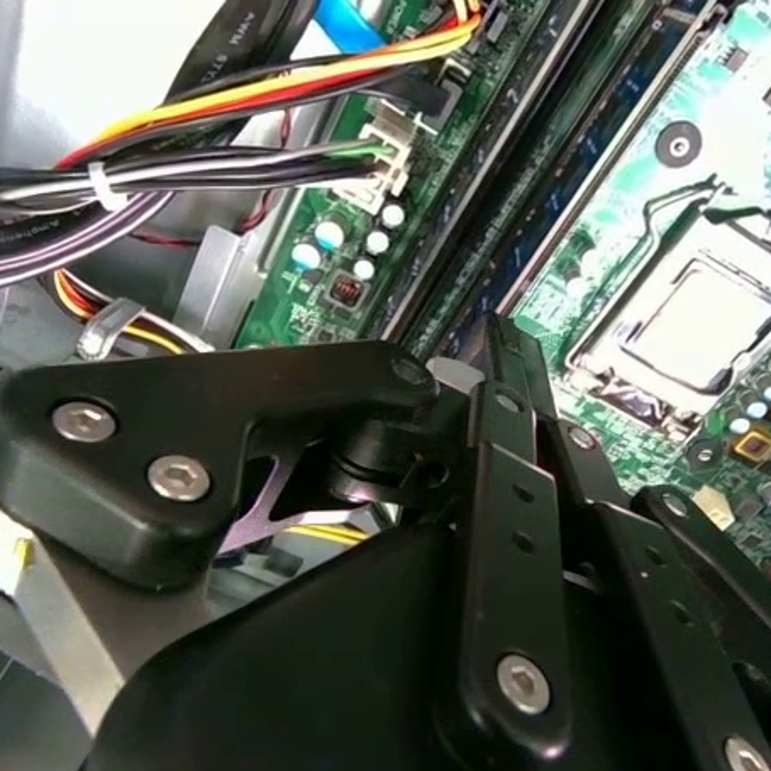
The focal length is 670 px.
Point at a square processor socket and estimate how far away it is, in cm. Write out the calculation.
Location: (717, 295)
Opposite edges: (616, 406), (765, 240)
Apparent size = √((765 − 616)² + (406 − 240)²) = 223 px
True size ≈ 6.7 cm
Distance = focal length × true size / apparent size = 670 × 6.7 / 223 = 20.1 cm
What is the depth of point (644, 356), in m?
0.207
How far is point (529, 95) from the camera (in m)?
0.155
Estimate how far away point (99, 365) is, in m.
0.082
